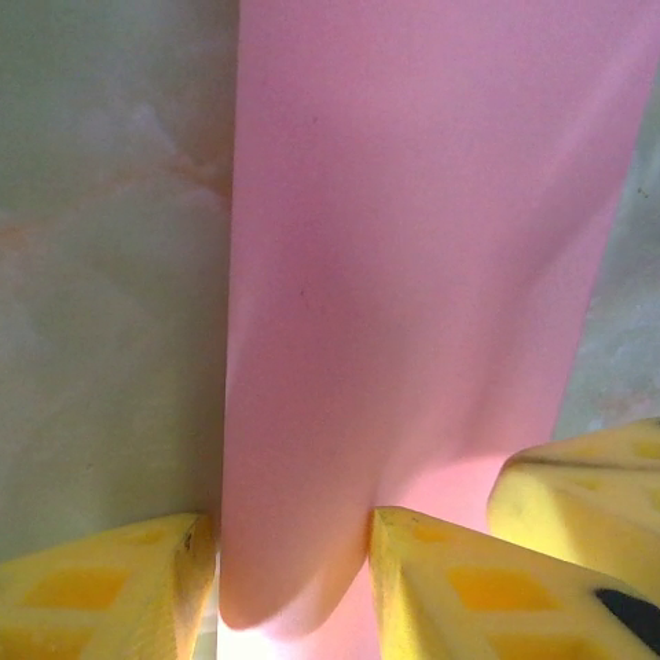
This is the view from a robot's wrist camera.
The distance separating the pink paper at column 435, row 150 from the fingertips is 6.3 cm.
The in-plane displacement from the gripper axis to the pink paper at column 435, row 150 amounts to 2.3 cm right and 5.6 cm up.
